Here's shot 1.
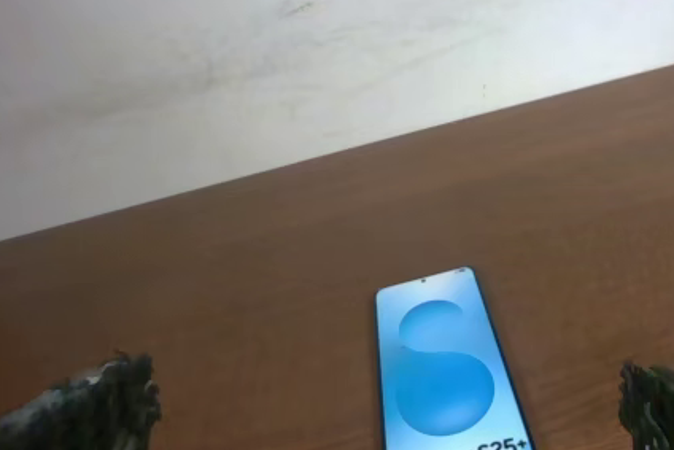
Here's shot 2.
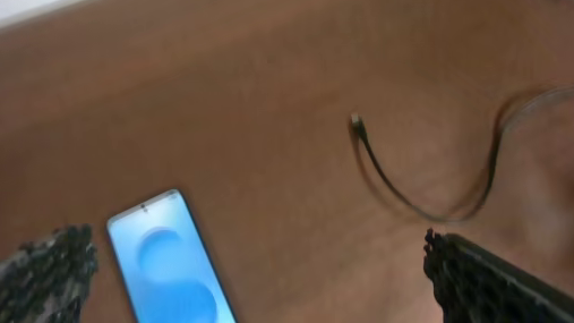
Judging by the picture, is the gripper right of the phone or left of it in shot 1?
left
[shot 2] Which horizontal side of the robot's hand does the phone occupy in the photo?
left
